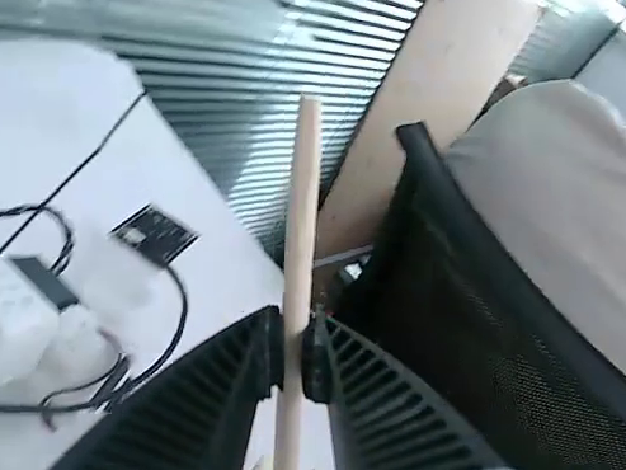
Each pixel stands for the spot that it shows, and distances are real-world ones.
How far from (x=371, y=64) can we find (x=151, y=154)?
56.6cm

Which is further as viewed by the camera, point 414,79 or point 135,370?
point 414,79

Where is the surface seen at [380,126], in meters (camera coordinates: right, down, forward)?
(0.132, -0.213, 1.119)

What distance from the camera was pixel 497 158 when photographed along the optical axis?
559mm

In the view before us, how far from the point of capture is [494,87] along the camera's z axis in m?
1.291

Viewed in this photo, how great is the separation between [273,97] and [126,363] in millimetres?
654

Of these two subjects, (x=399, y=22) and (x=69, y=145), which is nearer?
(x=69, y=145)

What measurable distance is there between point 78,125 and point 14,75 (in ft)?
0.289

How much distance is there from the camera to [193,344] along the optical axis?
480 millimetres

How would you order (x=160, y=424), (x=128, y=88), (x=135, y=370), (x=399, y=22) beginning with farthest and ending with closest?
1. (x=399, y=22)
2. (x=128, y=88)
3. (x=135, y=370)
4. (x=160, y=424)

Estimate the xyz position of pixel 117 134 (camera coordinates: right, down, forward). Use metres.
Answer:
(-0.214, -0.111, 0.631)

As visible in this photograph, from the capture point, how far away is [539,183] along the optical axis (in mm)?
534

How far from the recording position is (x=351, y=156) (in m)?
1.138

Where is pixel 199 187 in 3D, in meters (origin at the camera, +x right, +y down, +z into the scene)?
(-0.126, -0.053, 0.639)

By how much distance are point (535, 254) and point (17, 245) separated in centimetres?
44.8

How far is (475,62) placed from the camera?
1.174m

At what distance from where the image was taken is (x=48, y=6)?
25.82 inches

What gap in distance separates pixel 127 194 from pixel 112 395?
22.6 centimetres

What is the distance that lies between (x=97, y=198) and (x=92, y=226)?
3.8cm

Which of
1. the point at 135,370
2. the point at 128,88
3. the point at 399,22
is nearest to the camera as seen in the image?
the point at 135,370

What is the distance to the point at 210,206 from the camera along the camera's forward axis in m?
0.624

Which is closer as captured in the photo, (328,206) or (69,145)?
(69,145)

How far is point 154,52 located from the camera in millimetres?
786
